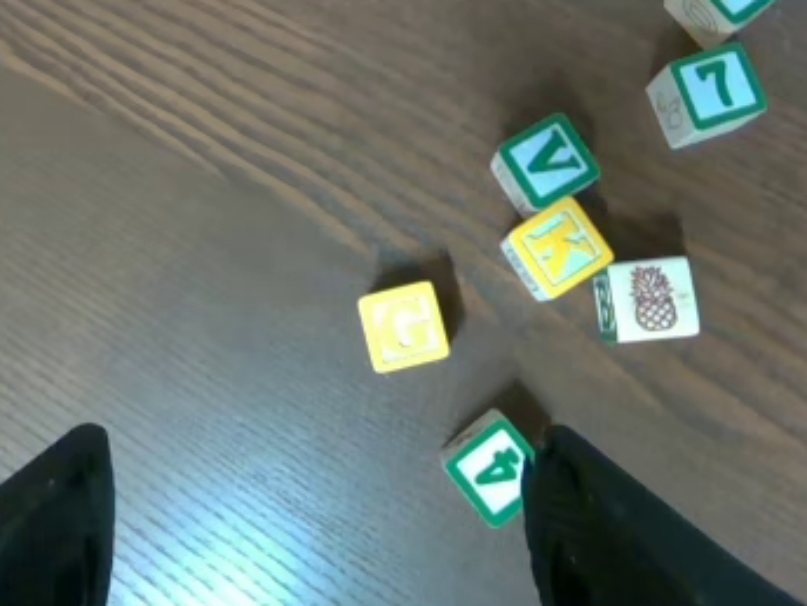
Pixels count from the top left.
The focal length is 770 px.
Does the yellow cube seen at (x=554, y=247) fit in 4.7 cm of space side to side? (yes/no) Yes
